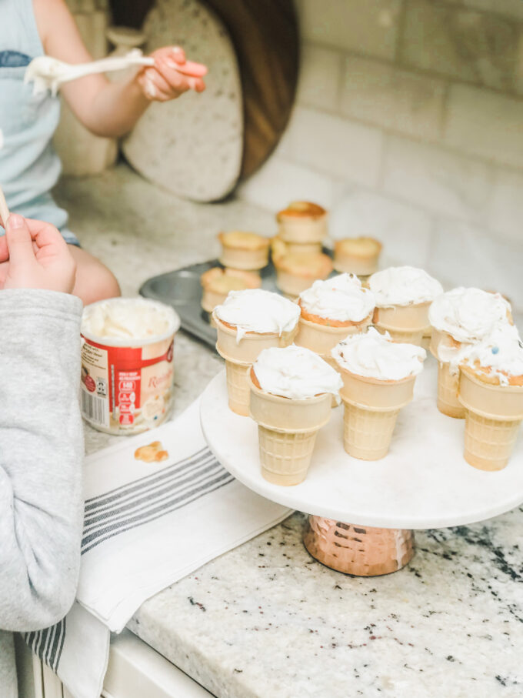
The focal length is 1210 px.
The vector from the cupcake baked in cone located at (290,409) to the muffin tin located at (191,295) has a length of 51 centimeters.
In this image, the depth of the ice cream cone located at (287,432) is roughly 79 centimeters.
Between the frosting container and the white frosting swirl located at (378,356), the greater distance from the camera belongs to the frosting container.
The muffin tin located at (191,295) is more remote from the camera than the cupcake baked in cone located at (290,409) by 49 centimeters.
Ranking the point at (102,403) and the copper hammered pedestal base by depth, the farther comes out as the point at (102,403).
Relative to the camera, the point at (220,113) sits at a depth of 146 centimeters.
